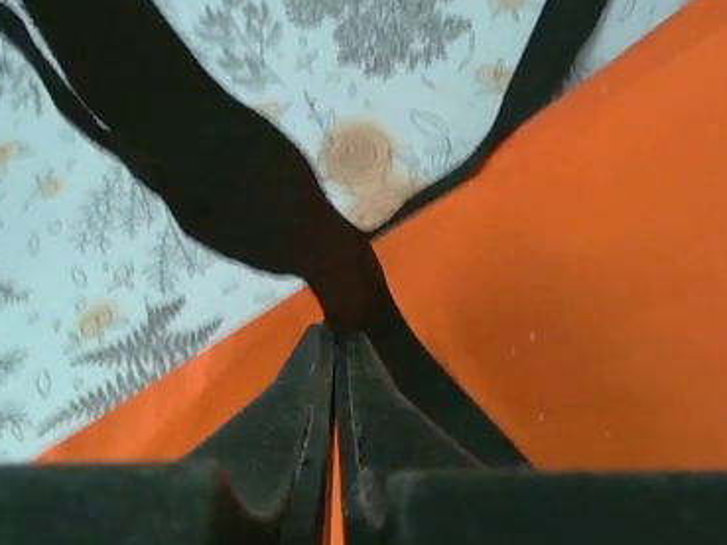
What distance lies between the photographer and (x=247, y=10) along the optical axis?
1.197 ft

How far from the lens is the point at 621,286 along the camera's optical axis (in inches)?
7.81

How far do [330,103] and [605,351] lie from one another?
175 mm

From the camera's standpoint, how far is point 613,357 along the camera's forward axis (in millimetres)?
192

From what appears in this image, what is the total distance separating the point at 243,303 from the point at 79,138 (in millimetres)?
130

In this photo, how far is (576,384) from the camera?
0.191 metres

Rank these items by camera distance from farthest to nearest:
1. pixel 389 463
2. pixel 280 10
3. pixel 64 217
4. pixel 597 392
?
pixel 280 10, pixel 64 217, pixel 597 392, pixel 389 463

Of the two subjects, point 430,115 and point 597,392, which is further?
point 430,115

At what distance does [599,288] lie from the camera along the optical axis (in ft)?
0.651

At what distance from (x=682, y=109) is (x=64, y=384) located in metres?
0.230

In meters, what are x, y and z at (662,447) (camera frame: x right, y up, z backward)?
(0.070, -0.041, -0.183)

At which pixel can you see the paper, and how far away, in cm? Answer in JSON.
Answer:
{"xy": [696, 211], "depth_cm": 20.3}

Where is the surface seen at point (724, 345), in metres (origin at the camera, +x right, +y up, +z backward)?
(0.087, -0.017, -0.189)

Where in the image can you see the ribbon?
[184, 152]

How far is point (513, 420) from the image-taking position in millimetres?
191

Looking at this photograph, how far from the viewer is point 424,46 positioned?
0.326 m

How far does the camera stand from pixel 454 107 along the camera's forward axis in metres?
0.307

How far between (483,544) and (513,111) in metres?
0.279

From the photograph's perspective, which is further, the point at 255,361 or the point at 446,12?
the point at 446,12
